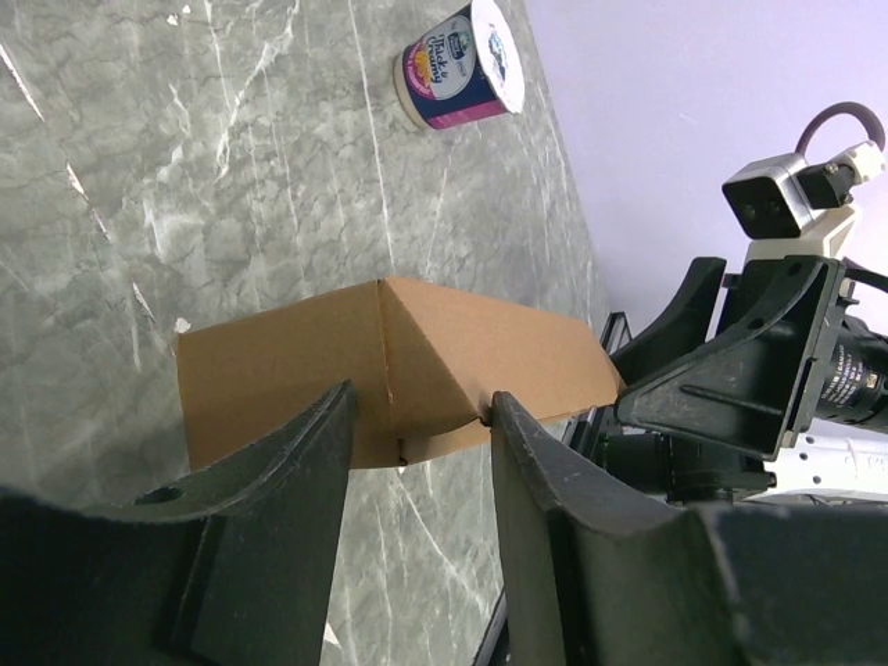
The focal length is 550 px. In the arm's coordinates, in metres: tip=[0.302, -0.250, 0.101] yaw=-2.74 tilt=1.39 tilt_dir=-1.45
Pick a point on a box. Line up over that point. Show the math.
Box: at (426, 353)
Where the gripper would land: (420, 401)
Gap right in the picture ≈ -0.006 m
Gap up in the picture ≈ 0.010 m
Picture right, in the arm's axes = (cos(yaw), sin(yaw)) = (cos(-2.74), sin(-2.74)) = (-0.920, -0.391)
Picture up, in the arm's axes = (-sin(yaw), cos(yaw)) = (0.391, -0.920)
Move = gap right × picture right + gap up × picture up = -0.006 × (-0.920, -0.391) + 0.010 × (0.391, -0.920) = (0.009, -0.007) m
New position = tip + move = (0.302, -0.250) + (0.009, -0.007) = (0.311, -0.257) m
Distance to move = √(0.009² + (-0.007)²) = 0.011 m
Already lined up (within 0.02 m)? 0.011 < 0.02, so yes
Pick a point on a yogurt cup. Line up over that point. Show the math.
Yogurt cup: at (461, 75)
Where the gripper would land: (420, 401)
Gap right in the picture ≈ 0.092 m
Gap up in the picture ≈ 0.222 m
Picture right, in the arm's axes = (cos(yaw), sin(yaw)) = (cos(-2.74), sin(-2.74)) = (-0.920, -0.391)
Picture up, in the arm's axes = (-sin(yaw), cos(yaw)) = (0.391, -0.920)
Move = gap right × picture right + gap up × picture up = 0.092 × (-0.920, -0.391) + 0.222 × (0.391, -0.920) = (0.002, -0.240) m
New position = tip + move = (0.302, -0.250) + (0.002, -0.240) = (0.304, -0.490) m
Distance to move = √(0.002² + (-0.240)²) = 0.240 m
Already lined up (within 0.02 m)? 0.240 ≥ 0.02, so no
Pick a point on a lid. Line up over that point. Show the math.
Lid: at (494, 42)
Where the gripper would land: (420, 401)
Gap right in the picture ≈ 0.104 m
Gap up in the picture ≈ 0.249 m
Picture right, in the arm's axes = (cos(yaw), sin(yaw)) = (cos(-2.74), sin(-2.74)) = (-0.920, -0.391)
Picture up, in the arm's axes = (-sin(yaw), cos(yaw)) = (0.391, -0.920)
Move = gap right × picture right + gap up × picture up = 0.104 × (-0.920, -0.391) + 0.249 × (0.391, -0.920) = (0.002, -0.270) m
New position = tip + move = (0.302, -0.250) + (0.002, -0.270) = (0.304, -0.520) m
Distance to move = √(0.002² + (-0.270)²) = 0.270 m
Already lined up (within 0.02 m)? 0.270 ≥ 0.02, so no
